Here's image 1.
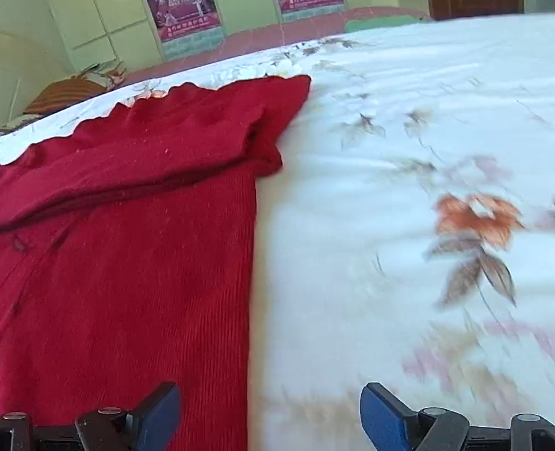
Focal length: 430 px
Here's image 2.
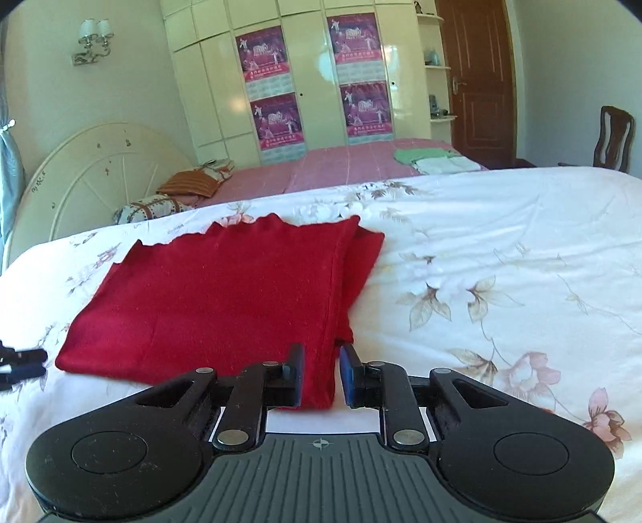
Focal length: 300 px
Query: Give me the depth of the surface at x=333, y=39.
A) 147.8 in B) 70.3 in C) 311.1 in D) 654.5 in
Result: B)
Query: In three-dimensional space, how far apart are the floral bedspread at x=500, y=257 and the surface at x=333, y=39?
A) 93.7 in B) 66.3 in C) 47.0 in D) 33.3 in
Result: A)
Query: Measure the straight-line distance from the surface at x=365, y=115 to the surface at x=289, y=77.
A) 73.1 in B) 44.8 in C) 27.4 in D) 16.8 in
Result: C)
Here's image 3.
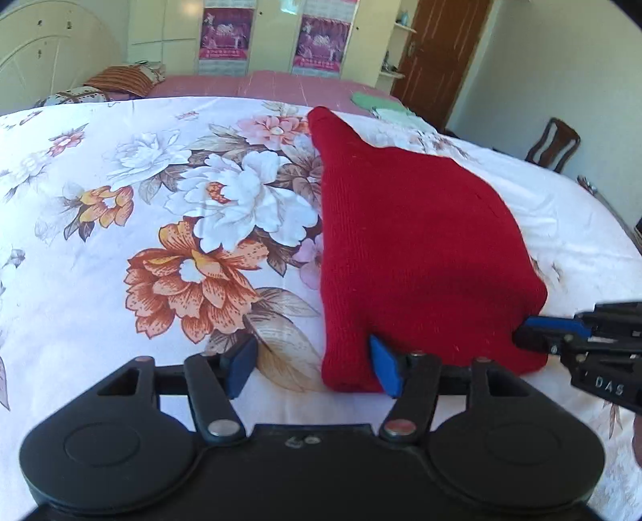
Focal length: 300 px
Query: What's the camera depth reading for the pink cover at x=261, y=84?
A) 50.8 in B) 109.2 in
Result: A)
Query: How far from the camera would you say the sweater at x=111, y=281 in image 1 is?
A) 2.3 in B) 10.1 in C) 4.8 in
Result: B)
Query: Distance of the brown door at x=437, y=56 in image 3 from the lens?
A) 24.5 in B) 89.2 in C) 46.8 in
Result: B)
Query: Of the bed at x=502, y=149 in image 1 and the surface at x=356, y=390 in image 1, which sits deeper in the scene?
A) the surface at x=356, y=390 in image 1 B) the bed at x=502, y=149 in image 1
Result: B)
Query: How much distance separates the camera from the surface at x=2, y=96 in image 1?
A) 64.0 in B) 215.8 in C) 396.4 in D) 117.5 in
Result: A)
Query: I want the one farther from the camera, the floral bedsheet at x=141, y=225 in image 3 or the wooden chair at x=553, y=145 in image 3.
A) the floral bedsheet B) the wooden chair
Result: B)
